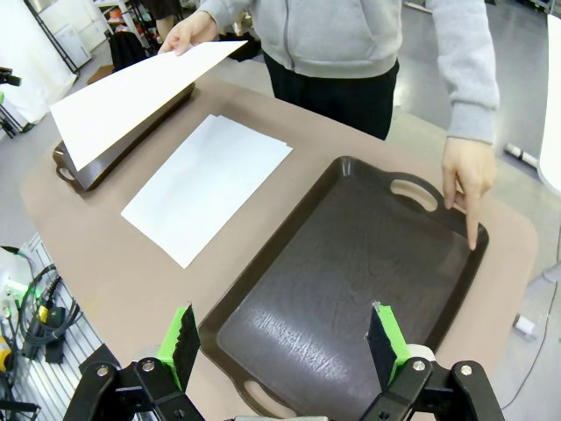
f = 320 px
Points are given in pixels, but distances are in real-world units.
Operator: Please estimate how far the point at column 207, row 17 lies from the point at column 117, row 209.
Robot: Looks like 0.43 meters.
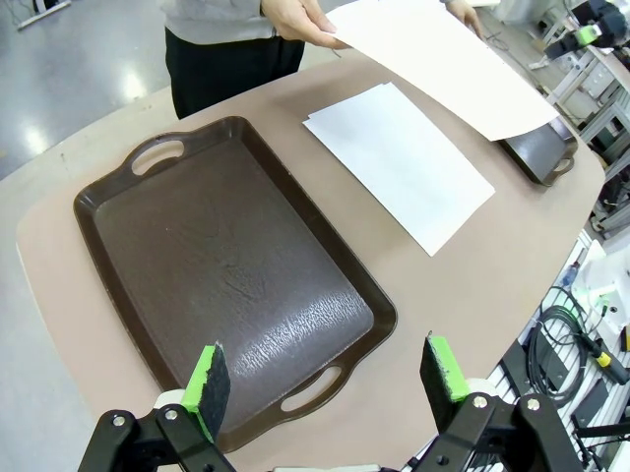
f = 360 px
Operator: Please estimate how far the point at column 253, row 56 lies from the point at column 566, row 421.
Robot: Looks like 1.04 meters.
